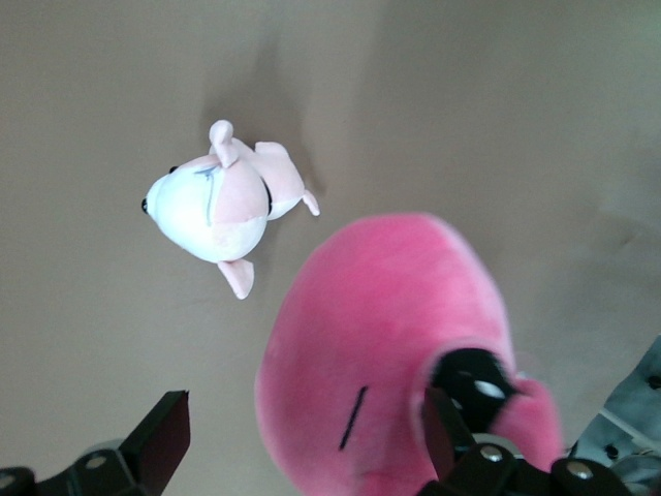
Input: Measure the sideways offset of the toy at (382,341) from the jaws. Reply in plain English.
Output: 3.0cm to the right to line up with the toy at (382,341).
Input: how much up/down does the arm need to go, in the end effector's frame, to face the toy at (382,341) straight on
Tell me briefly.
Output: About 2.4cm up.
